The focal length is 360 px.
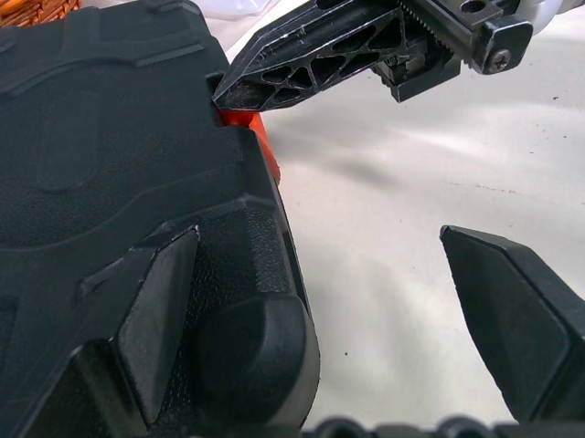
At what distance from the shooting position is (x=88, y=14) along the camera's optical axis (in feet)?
0.607

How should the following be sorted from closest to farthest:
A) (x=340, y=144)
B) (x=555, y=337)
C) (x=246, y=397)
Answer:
(x=555, y=337) → (x=246, y=397) → (x=340, y=144)

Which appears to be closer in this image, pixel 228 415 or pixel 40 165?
pixel 228 415

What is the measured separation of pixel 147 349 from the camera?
69 mm

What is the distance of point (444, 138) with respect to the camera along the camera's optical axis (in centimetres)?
21.9

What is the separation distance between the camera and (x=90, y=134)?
0.135m

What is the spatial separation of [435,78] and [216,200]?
0.103 m

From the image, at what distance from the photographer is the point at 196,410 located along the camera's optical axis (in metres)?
0.082

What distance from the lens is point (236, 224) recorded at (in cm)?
10.5

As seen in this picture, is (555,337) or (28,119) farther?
(28,119)

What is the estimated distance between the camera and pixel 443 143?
21.7cm

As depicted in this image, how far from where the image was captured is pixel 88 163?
0.126 metres

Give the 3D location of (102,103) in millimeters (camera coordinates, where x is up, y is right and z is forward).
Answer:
(48, -77, 145)

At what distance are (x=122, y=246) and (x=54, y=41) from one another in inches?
5.31

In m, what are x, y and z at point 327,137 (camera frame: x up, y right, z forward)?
(0.055, 0.023, 0.233)

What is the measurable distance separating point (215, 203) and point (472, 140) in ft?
0.575

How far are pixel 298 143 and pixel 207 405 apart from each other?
0.182 metres

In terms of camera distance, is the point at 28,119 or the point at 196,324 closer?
the point at 196,324

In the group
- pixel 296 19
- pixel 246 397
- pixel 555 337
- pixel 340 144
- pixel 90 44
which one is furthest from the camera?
pixel 340 144

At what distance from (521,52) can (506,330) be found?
82mm

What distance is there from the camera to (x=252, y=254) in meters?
0.099

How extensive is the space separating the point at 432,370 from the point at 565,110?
0.184 meters

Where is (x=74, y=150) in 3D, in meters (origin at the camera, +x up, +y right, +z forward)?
(0.027, -0.080, 0.131)
